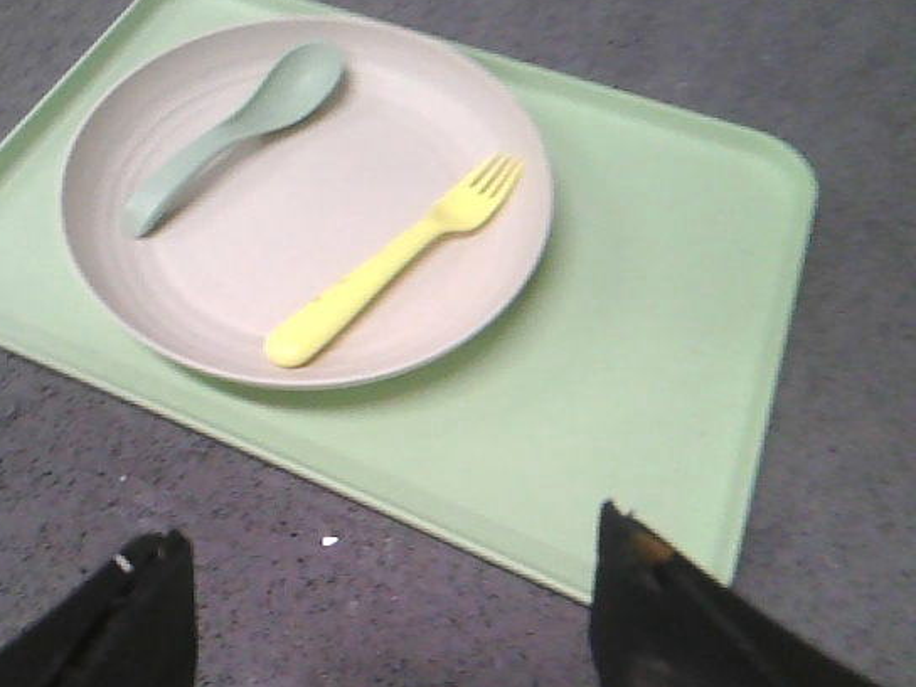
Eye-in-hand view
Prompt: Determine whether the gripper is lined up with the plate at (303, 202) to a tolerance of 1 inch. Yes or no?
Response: no

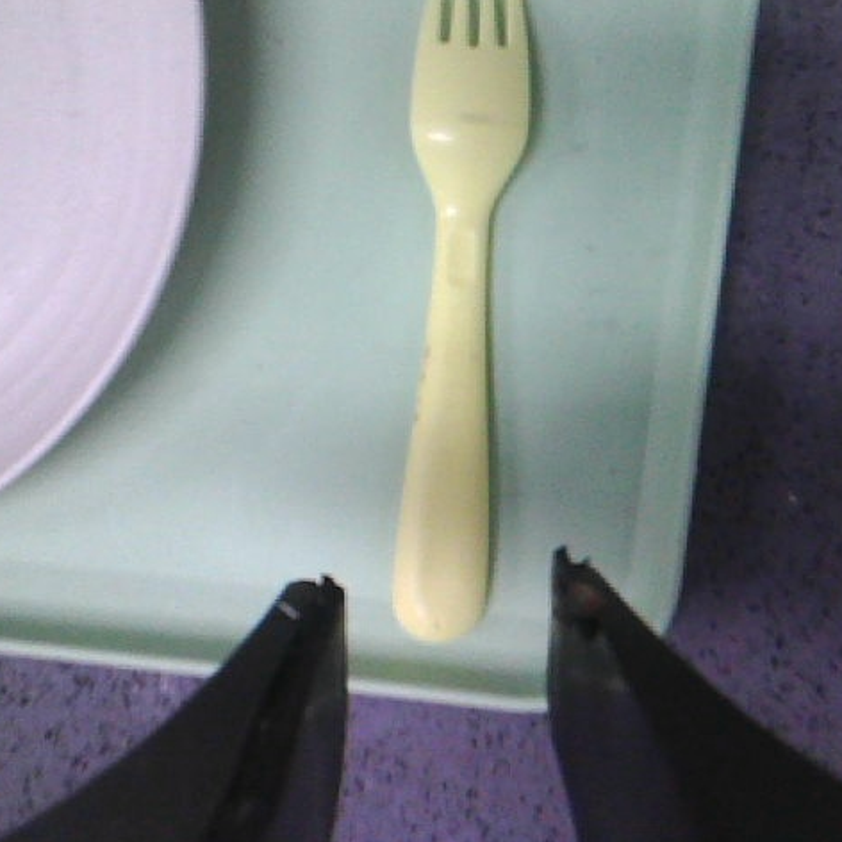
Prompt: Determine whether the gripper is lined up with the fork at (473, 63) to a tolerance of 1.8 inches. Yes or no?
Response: no

